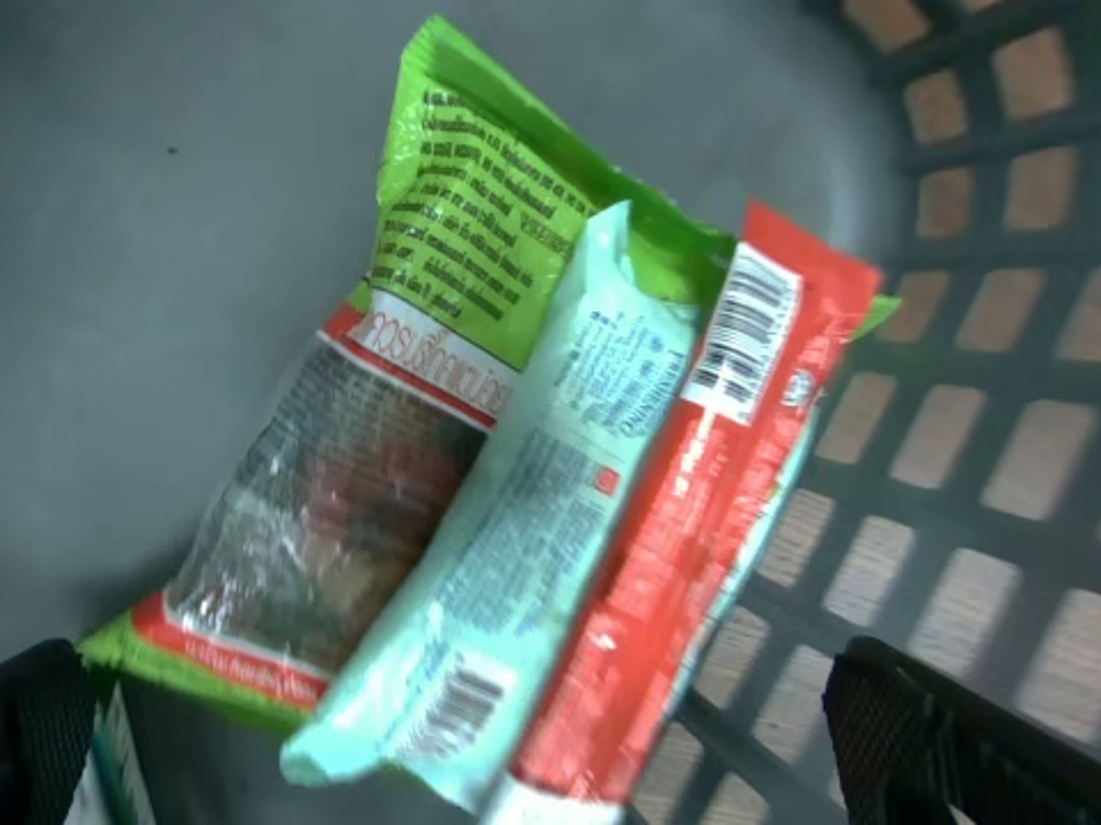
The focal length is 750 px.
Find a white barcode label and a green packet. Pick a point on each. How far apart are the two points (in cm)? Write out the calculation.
White barcode label: at (753, 317), depth ≈ 14.5 cm
Green packet: at (331, 503), depth ≈ 15.6 cm
Gap across the image ≈ 9.2 cm
Depth gap = 15.6 − 14.5 = 1.1 cm
Distance = √(gap across the image² + depth gap²) = √(9.2² + 1.1²) = 9.3 cm
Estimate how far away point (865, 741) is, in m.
0.087
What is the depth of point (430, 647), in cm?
14.7
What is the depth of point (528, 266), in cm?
16.4
